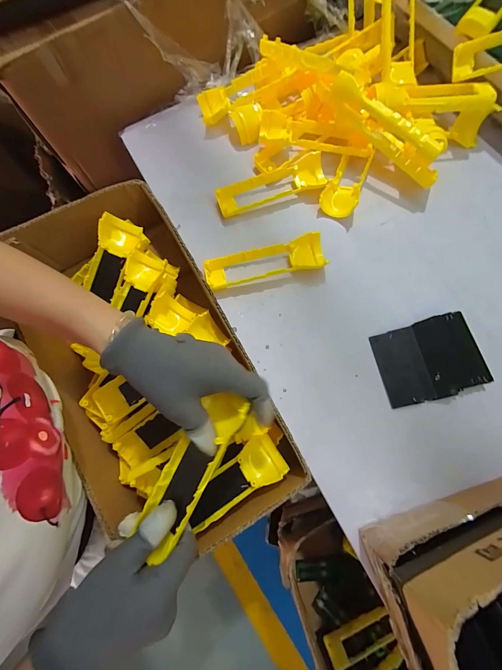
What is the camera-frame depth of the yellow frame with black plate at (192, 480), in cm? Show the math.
Opposite edges: (238, 397), (147, 564)
Real size parallel to the image plane ≈ 17.2 cm
Size in pixels = √((238 − 147)² + (564 − 397)²) = 190 px
Focal length ≈ 290 px
Depth = focal length × real size ÷ size in pixels = 290 × 17.2 ÷ 190 = 26.3 cm
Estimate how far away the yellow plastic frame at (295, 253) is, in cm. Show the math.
Opposite edges: (205, 279), (321, 247)
Real size parallel to the image plane ≈ 16.3 cm
Size in pixels = √((321 − 205)² + (279 − 247)²) = 120 px
Depth = focal length × real size ÷ size in pixels = 290 × 16.3 ÷ 120 = 39.4 cm
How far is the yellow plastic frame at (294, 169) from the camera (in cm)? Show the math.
Opposite edges: (217, 201), (322, 168)
Real size parallel to the image plane ≈ 16.0 cm
Size in pixels = √((322 − 217)² + (201 − 168)²) = 110 px
Depth = focal length × real size ÷ size in pixels = 290 × 16.0 ÷ 110 = 42.2 cm
